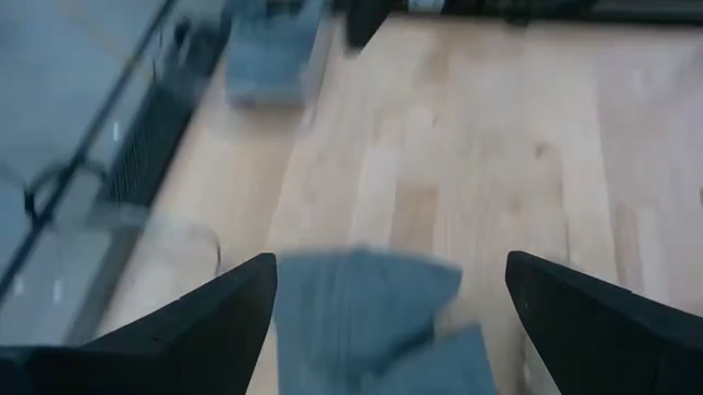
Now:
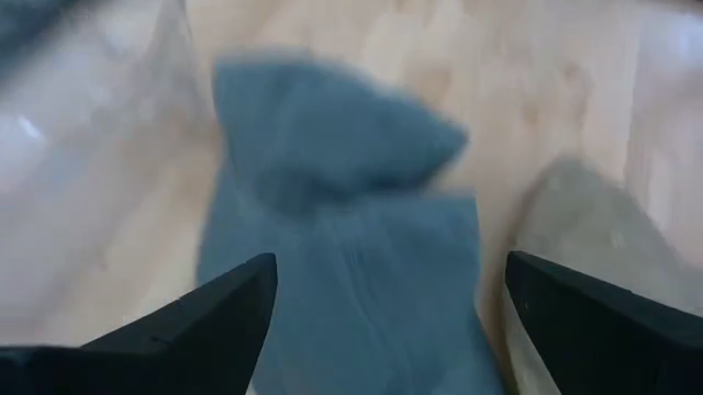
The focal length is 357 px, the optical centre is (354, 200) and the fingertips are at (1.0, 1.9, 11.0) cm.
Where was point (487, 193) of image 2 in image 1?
[490, 315]
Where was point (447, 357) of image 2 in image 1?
out of view
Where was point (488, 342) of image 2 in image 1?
out of view
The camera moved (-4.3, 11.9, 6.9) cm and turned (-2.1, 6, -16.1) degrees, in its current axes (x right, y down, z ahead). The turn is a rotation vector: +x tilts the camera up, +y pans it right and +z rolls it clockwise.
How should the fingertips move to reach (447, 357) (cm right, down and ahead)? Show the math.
Match in image 1: out of view, so can't triangulate
Depth by eye: about 24.6 cm
Right of the camera = (x - centre x) * depth / focal length = (447 - 354) * 24.6 / 357 = 6.4 cm
Down from the camera = (y - centre y) * depth / focal length = (357 - 200) * 24.6 / 357 = 10.8 cm
Offset = (right, down, depth) - fingertips = (6.4, 10.8, 24.6) - (1.0, 1.9, 11.0) = (5.4, 8.9, 13.6) cm
Between the fingers? no
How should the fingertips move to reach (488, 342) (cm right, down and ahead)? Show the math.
Match in image 1: out of view, so can't triangulate
Depth by eye: about 25.4 cm
Right of the camera = (x - centre x) * depth / focal length = (488 - 354) * 25.4 / 357 = 9.5 cm
Down from the camera = (y - centre y) * depth / focal length = (342 - 200) * 25.4 / 357 = 10.1 cm
Offset = (right, down, depth) - fingertips = (9.5, 10.1, 25.4) - (1.0, 1.9, 11.0) = (8.5, 8.2, 14.4) cm
Between the fingers? no
